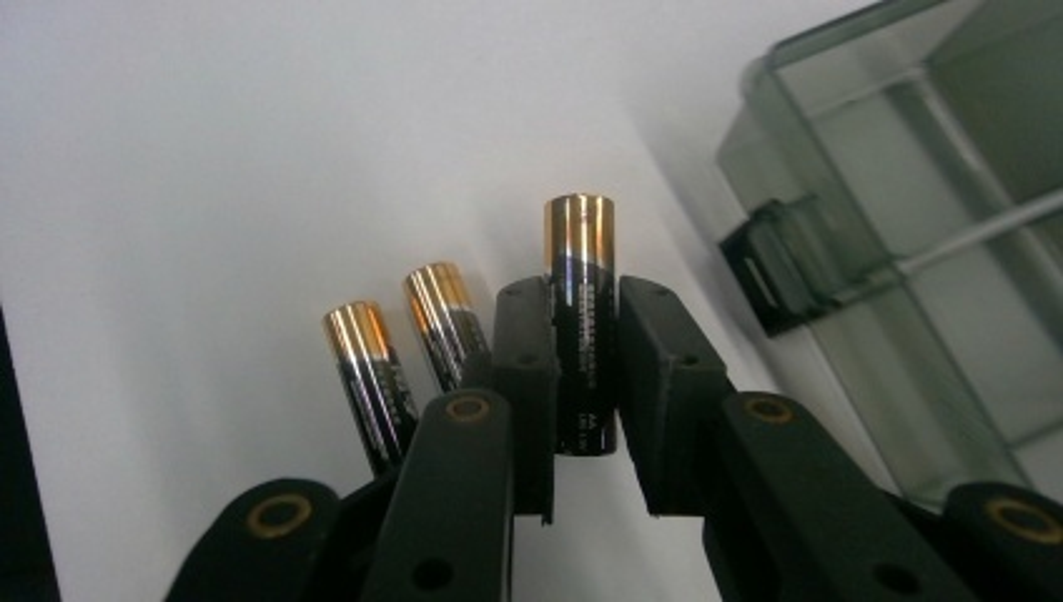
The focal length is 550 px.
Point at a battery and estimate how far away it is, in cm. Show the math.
Location: (357, 332)
Edges: (346, 395), (403, 375)
Size in the image = √((403 - 346)² + (395 - 375)²) = 60 px
Actual size ≈ 1.3 cm
Distance from the camera = focal length × actual size / size in the image = 550 × 1.3 / 60 = 11.9 cm
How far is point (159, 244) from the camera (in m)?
0.145
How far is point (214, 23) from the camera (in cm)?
16.0
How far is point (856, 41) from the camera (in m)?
0.113
